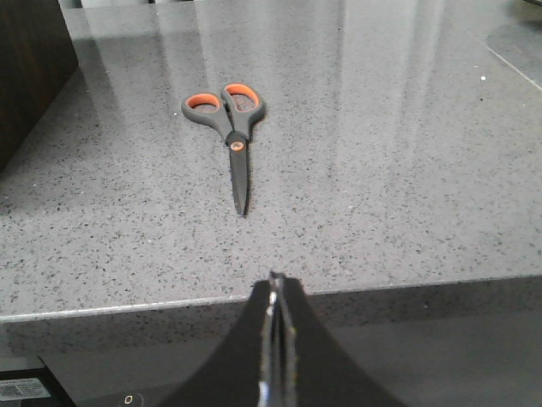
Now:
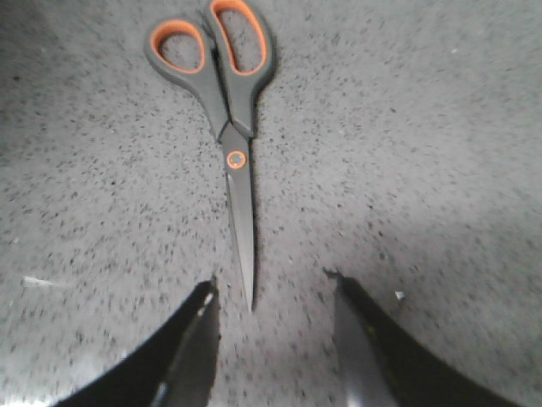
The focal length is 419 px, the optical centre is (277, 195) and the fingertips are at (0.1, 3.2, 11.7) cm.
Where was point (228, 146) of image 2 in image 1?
[232, 141]
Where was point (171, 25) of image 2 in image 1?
[199, 96]
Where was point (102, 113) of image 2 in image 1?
[150, 137]
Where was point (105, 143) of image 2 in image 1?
[150, 149]
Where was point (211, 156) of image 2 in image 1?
[220, 151]
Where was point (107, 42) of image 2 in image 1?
[157, 109]
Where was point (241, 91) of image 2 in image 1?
[241, 118]
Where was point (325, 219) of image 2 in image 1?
[297, 175]
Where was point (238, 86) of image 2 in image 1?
[240, 116]
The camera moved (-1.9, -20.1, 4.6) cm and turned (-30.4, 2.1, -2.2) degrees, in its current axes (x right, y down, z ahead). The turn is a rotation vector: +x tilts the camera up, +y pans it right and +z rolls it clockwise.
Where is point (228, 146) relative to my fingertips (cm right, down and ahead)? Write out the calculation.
In image 1: (232, 141)
Lens distortion: small
With the camera's turn undone = (232, 141) rotated by (30.4, -2.1, 2.2) degrees = (210, -133)
Disparity in y = -133 − 146 = -279 px
Pixels from centre = -133 − 195 = -328 px
Depth = (focal length × move down − pixels from centre × move ahead) / disparity = (419 × (-20.1) − (-328) × 4.6) / (-279) = (-8421.9 − (-1508.8)) / (-279) = -6913.1 / (-279) = 24.8 cm
Right of the camera = (x − centre x) × depth / focal length = (228 − 277) × 24.8 / 419 = -2.9 cm
Down from the camera = (y − centre y) × depth / focal length = (146 − 195) × 24.8 / 419 = -2.9 cm
Offset = (right, down, depth) − fingertips = (-2.9, -2.9, 24.8) − (0.1, 3.2, 11.7) = (-3.0, -6.1, 13.1) cm
Between the fingers? no
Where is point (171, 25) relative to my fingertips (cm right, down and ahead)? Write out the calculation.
In image 1: (199, 96)
Lens distortion: small
With the camera's turn undone = (199, 96) rotated by (30.4, -2.1, 2.2) degrees = (163, -213)
Disparity in y = -213 − 25 = -238 px
Pixels from centre = -213 − 195 = -408 px
Depth = (focal length × move down − pixels from centre × move ahead) / disparity = (419 × (-20.1) − (-408) × 4.6) / (-238) = (-8421.9 − (-1876.8)) / (-238) = -6545.1 / (-238) = 27.5 cm
Right of the camera = (x − centre x) × depth / focal length = (171 − 277) × 27.5 / 419 = -7.0 cm
Down from the camera = (y − centre y) × depth / focal length = (25 − 195) × 27.5 / 419 = -11.2 cm
Offset = (right, down, depth) − fingertips = (-7.0, -11.2, 27.5) − (0.1, 3.2, 11.7) = (-7.1, -14.4, 15.8) cm
Between the fingers? no
